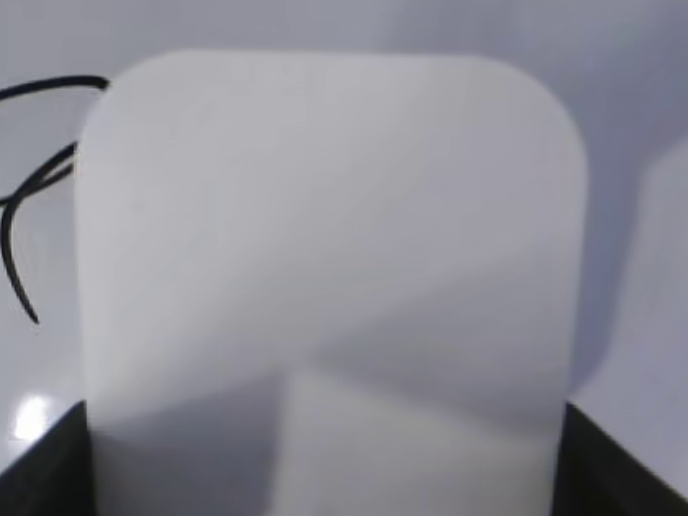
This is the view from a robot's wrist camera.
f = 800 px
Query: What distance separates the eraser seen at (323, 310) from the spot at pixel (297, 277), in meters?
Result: About 0.005 m, straight-line.
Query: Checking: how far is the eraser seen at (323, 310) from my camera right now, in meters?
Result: The camera is 0.097 m from the eraser seen at (323, 310).
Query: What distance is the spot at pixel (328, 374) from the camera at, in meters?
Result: Around 0.099 m.
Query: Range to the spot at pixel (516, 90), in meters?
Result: Roughly 0.092 m from the viewpoint.
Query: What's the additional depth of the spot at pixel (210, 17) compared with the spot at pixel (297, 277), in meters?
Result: The spot at pixel (210, 17) is 0.064 m farther back.
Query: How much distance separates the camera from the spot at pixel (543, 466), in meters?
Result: Its depth is about 0.102 m.
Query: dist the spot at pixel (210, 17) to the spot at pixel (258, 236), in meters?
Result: That's roughly 0.080 m.
